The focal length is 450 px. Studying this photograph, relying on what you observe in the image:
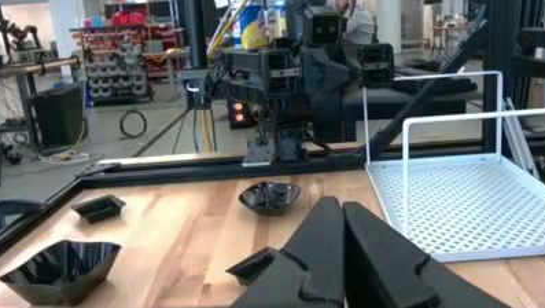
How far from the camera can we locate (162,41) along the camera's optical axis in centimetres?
445.1

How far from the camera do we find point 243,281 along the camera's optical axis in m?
0.41

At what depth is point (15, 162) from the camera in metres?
3.60

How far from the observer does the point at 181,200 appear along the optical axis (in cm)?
60.0

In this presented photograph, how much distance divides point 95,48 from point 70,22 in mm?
398

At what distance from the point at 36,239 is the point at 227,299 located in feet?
0.93

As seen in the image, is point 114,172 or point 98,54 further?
point 98,54

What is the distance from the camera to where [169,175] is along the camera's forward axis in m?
0.67

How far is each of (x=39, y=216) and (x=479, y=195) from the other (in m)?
0.55

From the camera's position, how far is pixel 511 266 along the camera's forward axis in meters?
0.38

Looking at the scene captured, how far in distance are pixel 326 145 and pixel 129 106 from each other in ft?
13.48

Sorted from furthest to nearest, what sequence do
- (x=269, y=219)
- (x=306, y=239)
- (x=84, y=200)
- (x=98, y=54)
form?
(x=98, y=54) → (x=84, y=200) → (x=269, y=219) → (x=306, y=239)

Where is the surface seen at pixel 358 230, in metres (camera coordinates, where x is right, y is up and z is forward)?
(0.017, -0.015, 0.087)

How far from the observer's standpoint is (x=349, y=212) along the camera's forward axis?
9.7 cm

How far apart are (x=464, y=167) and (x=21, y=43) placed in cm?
455.7

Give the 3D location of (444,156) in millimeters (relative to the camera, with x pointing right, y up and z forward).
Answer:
(252, -3, 635)

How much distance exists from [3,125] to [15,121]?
0.09m

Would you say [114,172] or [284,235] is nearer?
[284,235]

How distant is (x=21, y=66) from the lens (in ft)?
12.69

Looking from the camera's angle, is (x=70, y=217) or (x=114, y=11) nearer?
(x=70, y=217)

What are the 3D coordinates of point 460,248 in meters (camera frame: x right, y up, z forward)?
(0.181, -0.090, 0.417)

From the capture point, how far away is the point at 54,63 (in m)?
4.02

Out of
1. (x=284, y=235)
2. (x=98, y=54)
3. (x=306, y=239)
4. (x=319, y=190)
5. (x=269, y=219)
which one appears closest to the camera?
(x=306, y=239)
